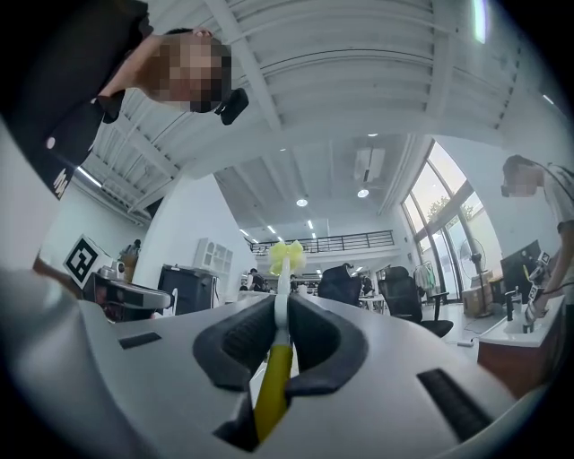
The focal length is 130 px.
Measured from the camera, pixel (195, 281) is 1.25 m away.
In this image, the depth of pixel (403, 179) is roughly 3.82 m.
For pixel (350, 116) versus pixel (186, 244), the deeper object is pixel (186, 244).
The camera is separated from pixel (381, 130) by 1.06 m.
Between pixel (230, 149) and pixel (333, 229), the one closer to the camera is pixel (230, 149).
